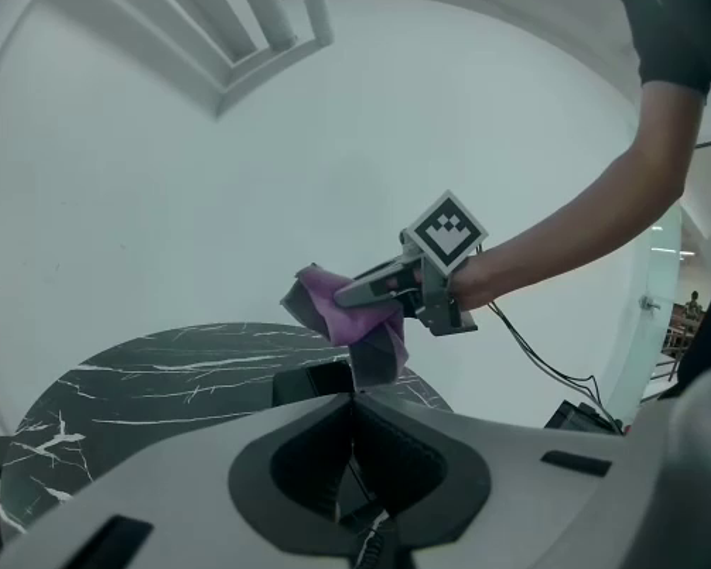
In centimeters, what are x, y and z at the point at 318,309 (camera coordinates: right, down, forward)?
(-4.9, 3.4, 27.8)

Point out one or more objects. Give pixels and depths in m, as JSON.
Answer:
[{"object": "phone", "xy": [313, 380], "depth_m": 0.276}, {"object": "cloth", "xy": [345, 315], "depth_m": 0.274}]

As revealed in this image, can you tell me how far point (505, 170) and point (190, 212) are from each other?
4.447 ft

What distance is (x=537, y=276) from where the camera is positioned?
214 mm

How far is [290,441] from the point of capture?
0.198 feet

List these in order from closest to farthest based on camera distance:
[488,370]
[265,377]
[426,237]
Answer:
1. [426,237]
2. [265,377]
3. [488,370]

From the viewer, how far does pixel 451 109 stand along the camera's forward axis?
27.86 inches

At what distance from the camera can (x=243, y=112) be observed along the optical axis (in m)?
0.774

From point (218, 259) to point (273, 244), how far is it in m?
0.269

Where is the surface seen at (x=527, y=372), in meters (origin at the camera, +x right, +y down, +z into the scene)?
(0.720, 0.358, 0.708)

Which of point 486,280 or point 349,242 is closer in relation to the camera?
point 486,280

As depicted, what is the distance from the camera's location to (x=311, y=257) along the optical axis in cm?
82.8

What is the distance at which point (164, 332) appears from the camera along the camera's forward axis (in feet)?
1.568

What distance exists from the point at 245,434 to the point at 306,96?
1136mm

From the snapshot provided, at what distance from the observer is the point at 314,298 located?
281 mm

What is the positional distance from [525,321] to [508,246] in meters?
0.720

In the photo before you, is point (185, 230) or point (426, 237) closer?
point (426, 237)

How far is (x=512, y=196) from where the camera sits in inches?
28.94
